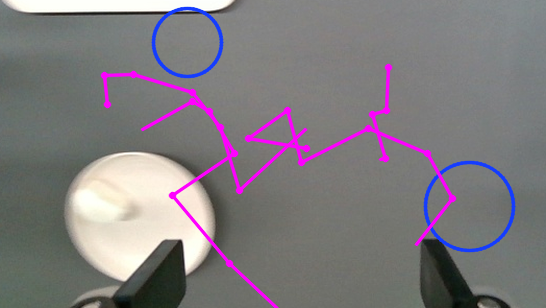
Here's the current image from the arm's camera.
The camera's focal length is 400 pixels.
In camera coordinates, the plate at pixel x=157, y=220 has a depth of 57.4 cm.
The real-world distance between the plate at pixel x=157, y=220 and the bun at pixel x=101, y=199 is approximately 8.0 cm.
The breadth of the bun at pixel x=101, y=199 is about 7.8 cm.
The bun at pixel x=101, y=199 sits 53.4 cm from the camera.
